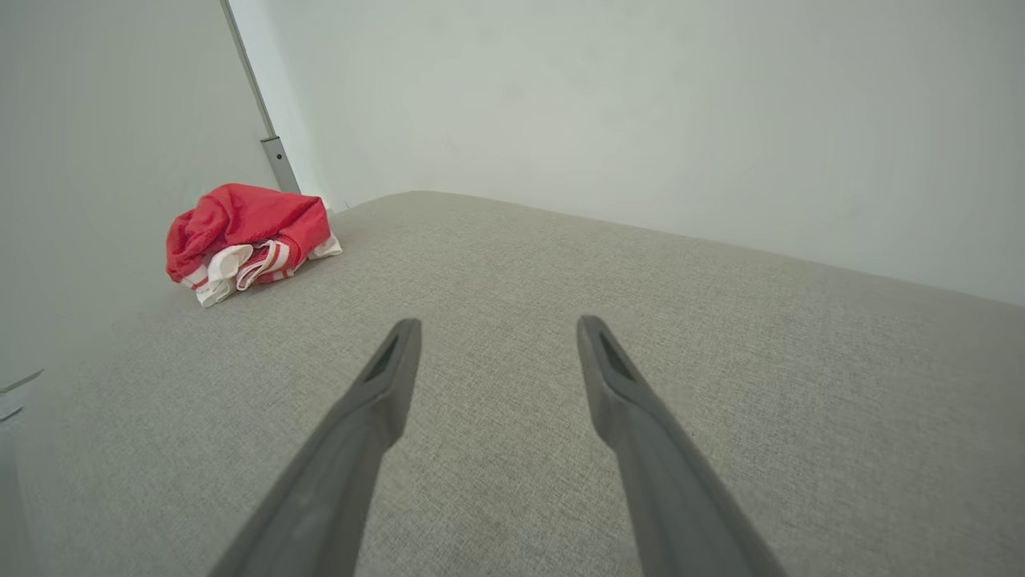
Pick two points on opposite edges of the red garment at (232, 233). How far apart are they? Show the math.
Real size ≈ 14.1 cm
Endpoints: (167, 240), (328, 224)
Apparent size = sqrt((328 - 167)^2 + (240 - 224)^2) = 162 px
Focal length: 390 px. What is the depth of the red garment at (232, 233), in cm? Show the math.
Distance = focal length * real size / apparent size = 390 * 14.1 / 162 = 33.9 cm
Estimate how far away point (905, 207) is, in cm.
38.4
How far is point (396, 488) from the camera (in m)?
0.18
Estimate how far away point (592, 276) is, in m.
0.30
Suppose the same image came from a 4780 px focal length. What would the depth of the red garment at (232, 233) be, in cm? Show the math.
Distance = focal length * real size / apparent size = 4780 * 14.1 / 162 = 416.0 cm
